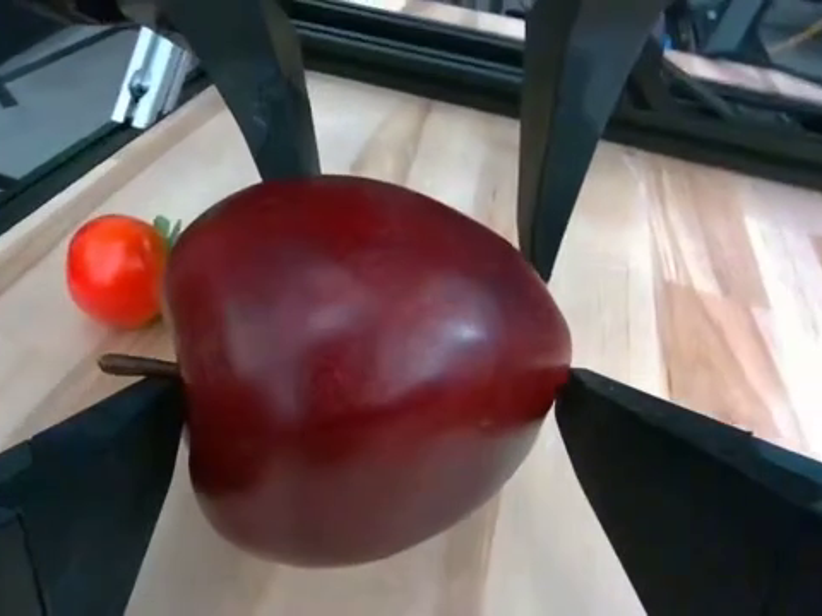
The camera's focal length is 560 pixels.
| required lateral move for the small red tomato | left |
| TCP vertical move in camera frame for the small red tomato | up |
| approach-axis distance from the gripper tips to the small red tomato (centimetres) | 5 |
